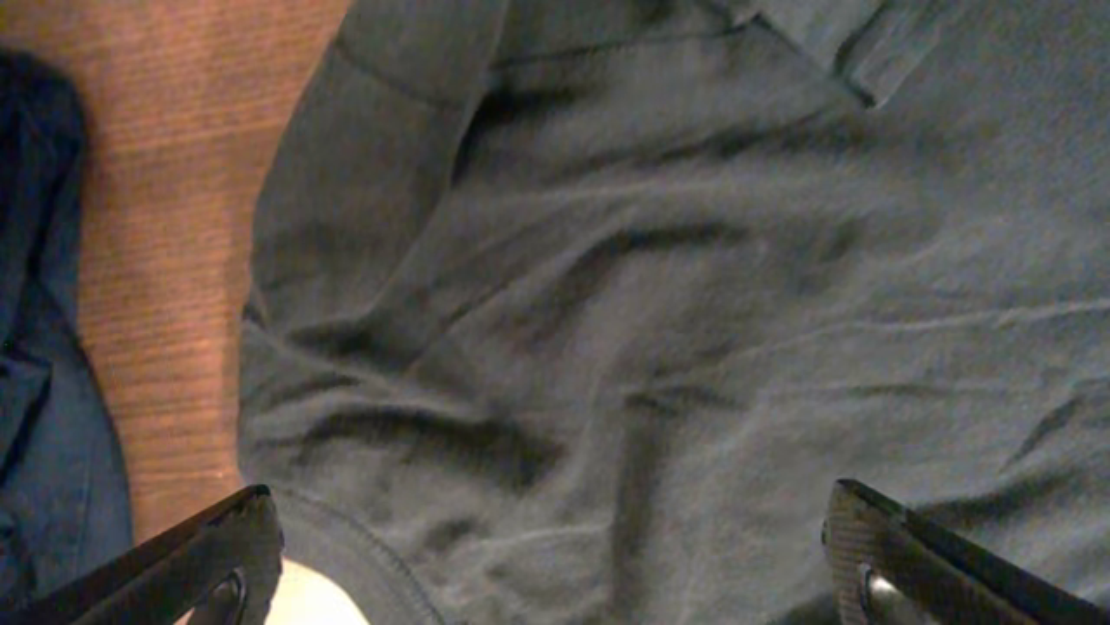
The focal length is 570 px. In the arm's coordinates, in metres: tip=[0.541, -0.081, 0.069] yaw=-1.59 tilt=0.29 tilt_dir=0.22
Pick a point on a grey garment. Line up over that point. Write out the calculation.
Grey garment: pixel (680, 263)
Where the gripper would land: (571, 383)
Error right in the picture ~ 0.030 m
Error up in the picture ~ 0.037 m
Picture right, in the arm's axes = (cos(yaw), sin(yaw)) = (cos(-1.59), sin(-1.59)) = (-0.019, -1.000)
Picture up, in the arm's axes = (-sin(yaw), cos(yaw)) = (1.000, -0.019)
Move = error right * picture right + error up * picture up = 0.030 * (-0.019, -1.000) + 0.037 * (1.000, -0.019) = (0.036, -0.031) m
New position = tip + move = (0.541, -0.081) + (0.036, -0.031) = (0.577, -0.112) m
Length of the move = sqrt(0.036**2 + (-0.031)**2) = 0.048 m
Already lined up (within 0.02 m)? 0.048 >= 0.02, so no
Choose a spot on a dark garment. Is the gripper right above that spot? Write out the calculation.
Dark garment: pixel (63, 485)
Where the gripper would land: (571, 383)
Error right in the picture ~ -0.153 m
Error up in the picture ~ -0.032 m
Picture right, in the arm's axes = (cos(yaw), sin(yaw)) = (cos(-1.59), sin(-1.59)) = (-0.019, -1.000)
Picture up, in the arm's axes = (-sin(yaw), cos(yaw)) = (1.000, -0.019)
Move = error right * picture right + error up * picture up = -0.153 * (-0.019, -1.000) + (-0.032) * (1.000, -0.019) = (-0.029, 0.154) m
New position = tip + move = (0.541, -0.081) + (-0.029, 0.154) = (0.512, 0.073) m
Length of the move = sqrt((-0.029)**2 + 0.154**2) = 0.157 m
Lined up (within 0.02 m)? 0.157 >= 0.02, so no
